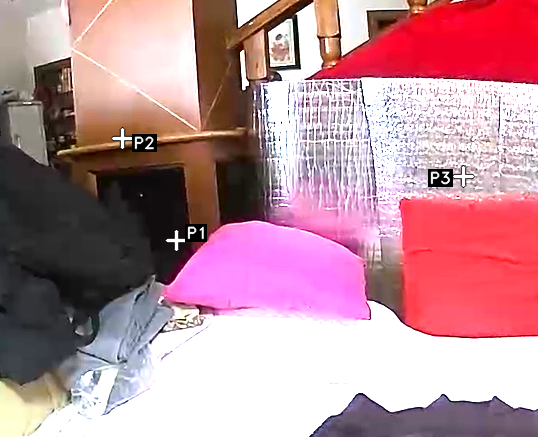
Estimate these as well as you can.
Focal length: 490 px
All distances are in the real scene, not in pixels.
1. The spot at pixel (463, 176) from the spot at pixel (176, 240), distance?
76.1 centimeters
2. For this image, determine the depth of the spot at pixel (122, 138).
122.1 centimeters
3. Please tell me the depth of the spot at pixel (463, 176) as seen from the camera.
121.7 centimeters
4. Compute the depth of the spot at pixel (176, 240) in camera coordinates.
124.2 centimeters
